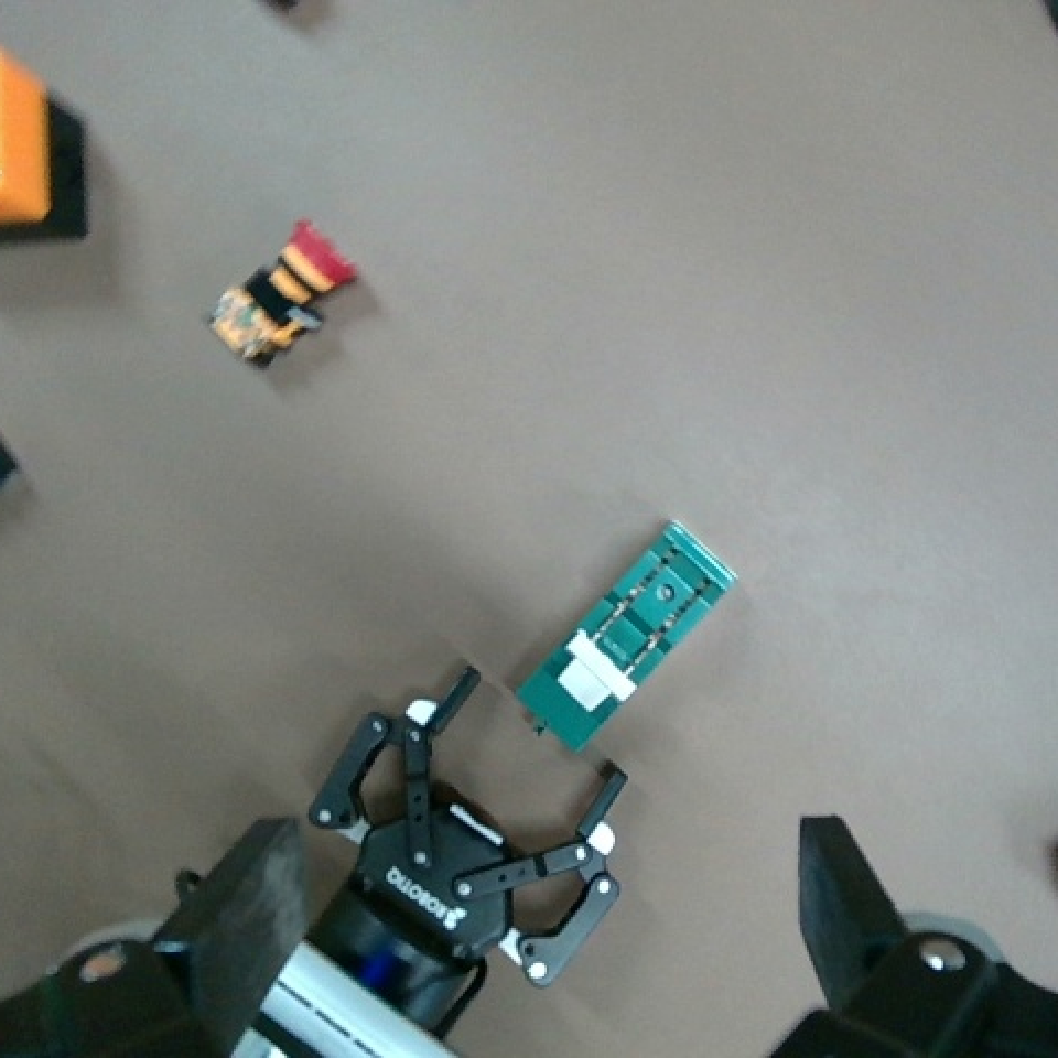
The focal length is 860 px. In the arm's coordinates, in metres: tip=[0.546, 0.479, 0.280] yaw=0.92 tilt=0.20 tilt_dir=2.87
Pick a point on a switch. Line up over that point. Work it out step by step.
Switch: pixel (627, 631)
Spot straight below the gripper: (621, 692)
Gap right in the picture ≈ 0.002 m
Gap up in the picture ≈ 0.028 m
Picture right, in the arm's axes = (cos(yaw), sin(yaw)) = (cos(0.92), sin(0.92)) = (0.606, 0.796)
Picture up, in the arm's axes = (-sin(yaw), cos(yaw)) = (-0.796, 0.606)
Move = gap right * picture right + gap up * picture up = 0.002 * (0.606, 0.796) + 0.028 * (-0.796, 0.606) = (-0.021, 0.019) m
Target = tip + move = (0.546, 0.479) + (-0.021, 0.019) = (0.525, 0.498) m
Length of the move = sqrt((-0.021)^2 + 0.019^2) = 0.028 m
Lined up before the move (within 0.02 m)? 0.028 >= 0.02, so no
